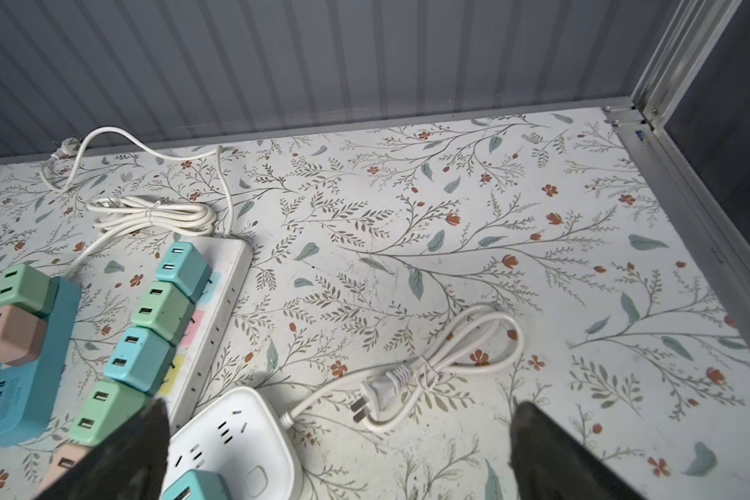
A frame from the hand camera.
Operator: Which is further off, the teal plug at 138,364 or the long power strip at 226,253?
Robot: It's the long power strip.
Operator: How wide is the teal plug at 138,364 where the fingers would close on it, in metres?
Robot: 0.045 m wide.
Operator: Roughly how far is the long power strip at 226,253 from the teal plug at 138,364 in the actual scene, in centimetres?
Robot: I get 13.5 cm.
